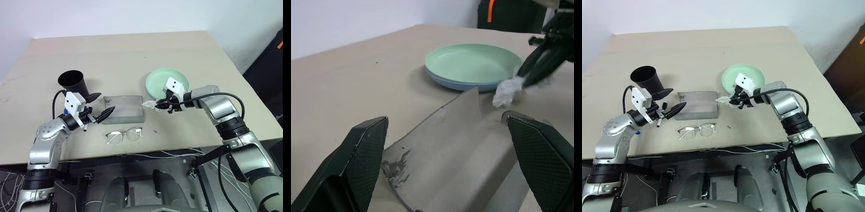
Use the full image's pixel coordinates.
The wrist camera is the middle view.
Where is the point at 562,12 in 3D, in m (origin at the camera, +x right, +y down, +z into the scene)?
(0.159, -0.116, 0.211)

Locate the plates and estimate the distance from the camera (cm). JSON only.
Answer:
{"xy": [472, 66], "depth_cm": 37.8}

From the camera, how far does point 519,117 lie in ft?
0.297

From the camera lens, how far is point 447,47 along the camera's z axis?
41.4cm

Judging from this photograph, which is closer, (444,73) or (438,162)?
(438,162)

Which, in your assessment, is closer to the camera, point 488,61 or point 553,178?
point 553,178

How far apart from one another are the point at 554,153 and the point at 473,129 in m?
0.167

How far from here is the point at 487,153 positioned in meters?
0.194

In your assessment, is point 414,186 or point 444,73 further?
point 444,73

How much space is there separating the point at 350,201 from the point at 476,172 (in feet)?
0.456

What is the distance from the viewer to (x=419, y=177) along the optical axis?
0.586ft

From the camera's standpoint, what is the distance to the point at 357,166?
0.214 feet

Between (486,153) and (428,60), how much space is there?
0.241 meters

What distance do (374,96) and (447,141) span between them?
0.570 feet

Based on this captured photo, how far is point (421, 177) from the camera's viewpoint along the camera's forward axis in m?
0.179

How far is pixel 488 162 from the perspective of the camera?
18.3cm

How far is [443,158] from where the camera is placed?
19.7 centimetres

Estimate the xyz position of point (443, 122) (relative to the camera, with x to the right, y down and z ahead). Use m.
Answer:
(0.013, 0.017, 0.196)
